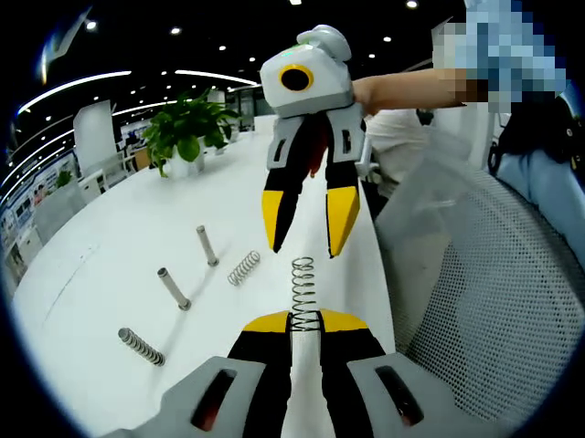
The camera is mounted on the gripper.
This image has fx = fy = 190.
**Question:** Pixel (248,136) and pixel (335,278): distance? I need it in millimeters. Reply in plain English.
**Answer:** 1420 millimetres

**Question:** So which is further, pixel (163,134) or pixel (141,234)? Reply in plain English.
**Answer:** Pixel (163,134).

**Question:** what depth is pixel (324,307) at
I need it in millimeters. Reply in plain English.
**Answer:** The depth is 190 millimetres.

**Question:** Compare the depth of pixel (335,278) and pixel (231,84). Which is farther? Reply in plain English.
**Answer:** My answer is pixel (231,84).

